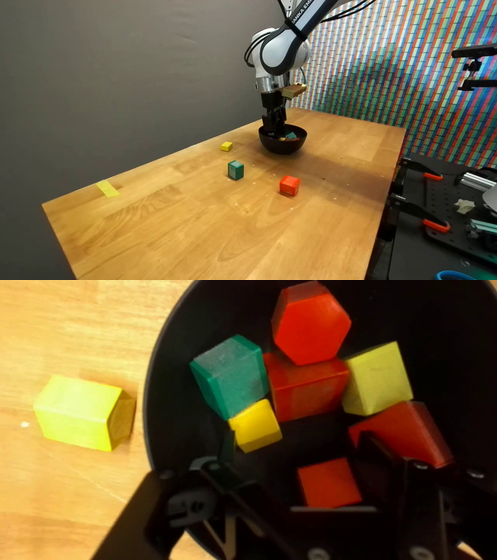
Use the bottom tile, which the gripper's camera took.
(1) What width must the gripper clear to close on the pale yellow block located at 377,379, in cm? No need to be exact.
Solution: Approximately 3 centimeters
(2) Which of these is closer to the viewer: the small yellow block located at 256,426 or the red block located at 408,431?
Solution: The red block
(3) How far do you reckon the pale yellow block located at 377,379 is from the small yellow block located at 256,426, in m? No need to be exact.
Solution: Approximately 0.07 meters
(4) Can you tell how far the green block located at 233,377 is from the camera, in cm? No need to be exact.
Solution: Approximately 15 centimeters
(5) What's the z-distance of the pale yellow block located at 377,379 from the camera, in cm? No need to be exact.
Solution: Approximately 15 centimeters
